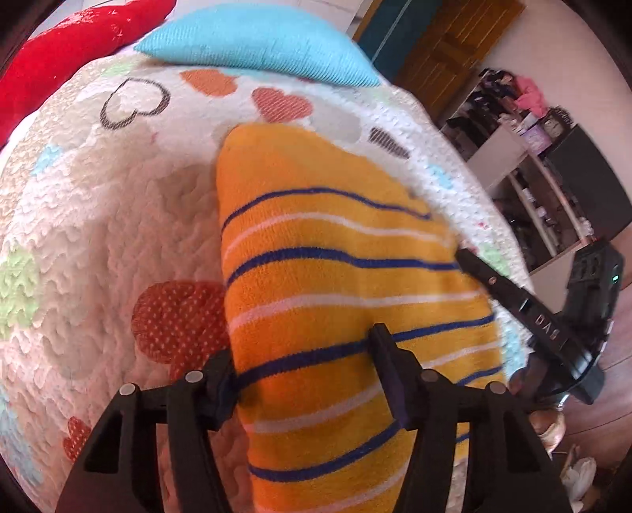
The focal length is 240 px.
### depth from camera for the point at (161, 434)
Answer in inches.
Approx. 4.0 inches

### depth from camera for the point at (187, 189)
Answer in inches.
Approx. 7.3 inches

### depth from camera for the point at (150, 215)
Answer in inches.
Approx. 6.4 inches

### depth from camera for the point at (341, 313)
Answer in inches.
Approx. 4.4 inches

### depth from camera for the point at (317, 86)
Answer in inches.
Approx. 14.5 inches

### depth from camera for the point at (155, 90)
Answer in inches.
Approx. 8.7 inches

